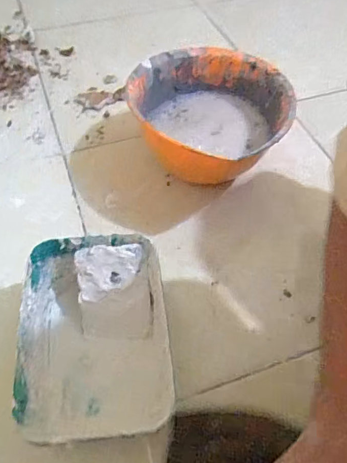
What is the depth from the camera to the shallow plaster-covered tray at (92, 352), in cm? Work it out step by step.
Edges: (92, 235), (92, 439)
True size across the view ≈ 21.1 cm
Size in the image = 439 - 235 = 204 px
Focal length ≈ 400 px
Distance from the camera = focal length · true size / size in the image = 400 · 21.1 / 204 = 41.4 cm
